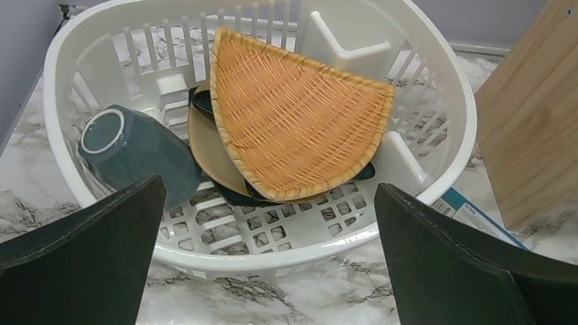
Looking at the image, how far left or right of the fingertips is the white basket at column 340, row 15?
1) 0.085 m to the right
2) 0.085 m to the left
1
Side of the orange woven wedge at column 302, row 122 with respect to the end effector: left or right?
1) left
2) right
2
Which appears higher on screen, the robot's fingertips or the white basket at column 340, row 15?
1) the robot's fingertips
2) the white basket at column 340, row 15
2
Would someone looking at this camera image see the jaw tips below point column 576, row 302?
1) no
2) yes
1
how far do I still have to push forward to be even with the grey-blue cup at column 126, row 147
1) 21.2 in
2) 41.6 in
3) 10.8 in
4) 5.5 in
4
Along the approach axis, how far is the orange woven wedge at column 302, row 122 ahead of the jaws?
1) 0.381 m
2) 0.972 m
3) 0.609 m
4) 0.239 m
4
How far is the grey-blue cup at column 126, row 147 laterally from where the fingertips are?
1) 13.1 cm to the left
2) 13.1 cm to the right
1
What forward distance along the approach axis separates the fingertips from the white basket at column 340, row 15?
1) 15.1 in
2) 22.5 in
1
